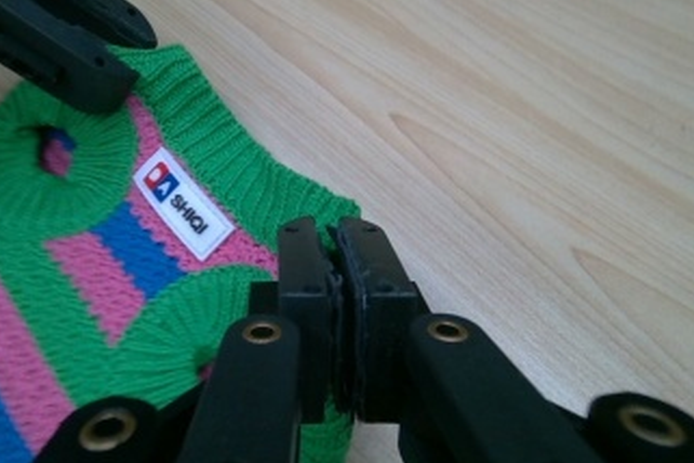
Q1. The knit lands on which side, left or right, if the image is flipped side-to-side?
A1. Right

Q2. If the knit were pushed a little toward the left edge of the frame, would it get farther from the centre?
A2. Yes

